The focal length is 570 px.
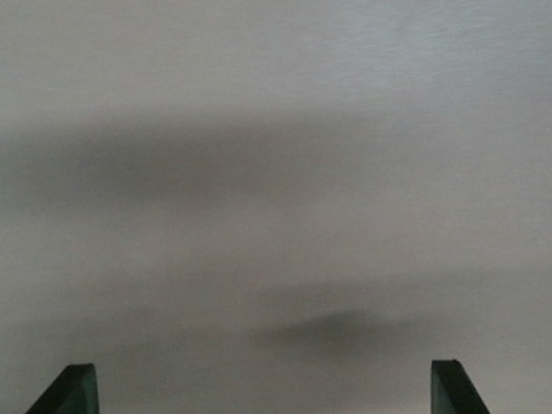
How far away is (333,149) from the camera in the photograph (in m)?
0.192

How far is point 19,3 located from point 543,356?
0.719ft

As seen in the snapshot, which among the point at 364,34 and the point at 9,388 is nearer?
the point at 364,34

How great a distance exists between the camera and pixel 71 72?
0.629ft

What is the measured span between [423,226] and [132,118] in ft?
0.349

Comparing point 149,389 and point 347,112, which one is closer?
point 347,112

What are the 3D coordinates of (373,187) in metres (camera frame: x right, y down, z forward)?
(0.034, -0.007, 0.194)

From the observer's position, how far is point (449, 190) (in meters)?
0.193

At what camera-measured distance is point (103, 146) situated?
0.196 m

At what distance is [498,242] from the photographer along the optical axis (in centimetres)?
19.6

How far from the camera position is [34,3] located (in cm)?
18.8

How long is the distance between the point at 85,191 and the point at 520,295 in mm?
157

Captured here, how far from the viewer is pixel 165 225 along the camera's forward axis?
0.658 feet

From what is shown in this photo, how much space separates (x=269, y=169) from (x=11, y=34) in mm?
98

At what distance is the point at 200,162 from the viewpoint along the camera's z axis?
0.642 ft

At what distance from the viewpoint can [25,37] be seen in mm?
190

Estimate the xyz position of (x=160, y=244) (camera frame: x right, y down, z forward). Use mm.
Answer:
(-40, 13, 202)

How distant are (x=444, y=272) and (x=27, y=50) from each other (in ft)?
0.531

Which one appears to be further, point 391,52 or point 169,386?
point 169,386

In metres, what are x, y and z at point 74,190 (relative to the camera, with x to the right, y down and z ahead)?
(-0.070, -0.006, 0.200)

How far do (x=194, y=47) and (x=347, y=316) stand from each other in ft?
0.351
